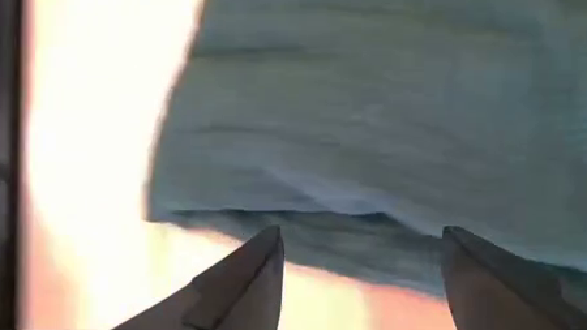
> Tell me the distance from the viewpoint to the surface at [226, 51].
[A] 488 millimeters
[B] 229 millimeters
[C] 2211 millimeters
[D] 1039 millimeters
B
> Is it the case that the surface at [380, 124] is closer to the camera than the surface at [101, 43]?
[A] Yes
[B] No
A
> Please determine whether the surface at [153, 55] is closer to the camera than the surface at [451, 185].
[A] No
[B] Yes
A
